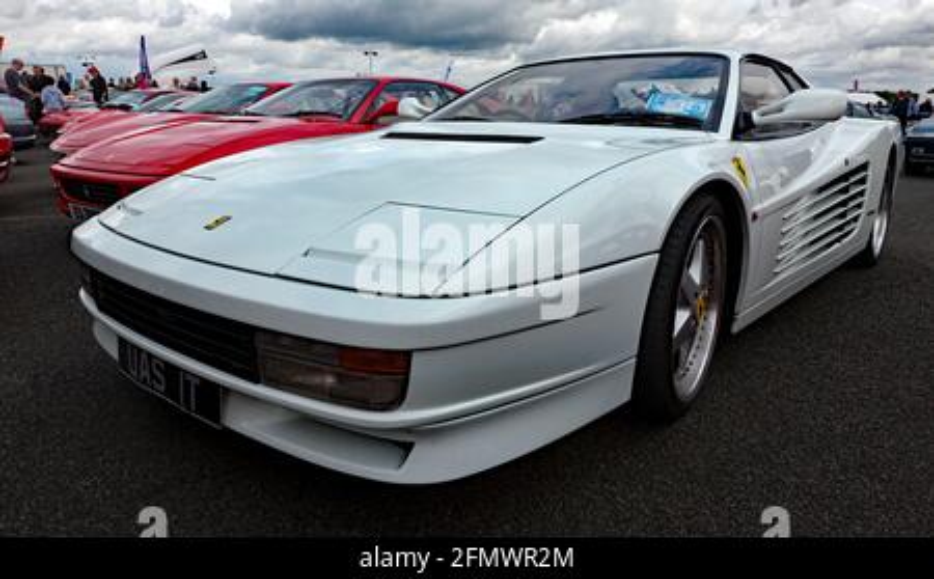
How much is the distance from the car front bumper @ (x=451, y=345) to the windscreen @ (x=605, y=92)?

1975 millimeters

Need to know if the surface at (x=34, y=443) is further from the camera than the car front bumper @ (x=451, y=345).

yep

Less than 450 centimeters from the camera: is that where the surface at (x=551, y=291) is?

yep

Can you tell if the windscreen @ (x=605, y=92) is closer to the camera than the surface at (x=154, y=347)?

nope

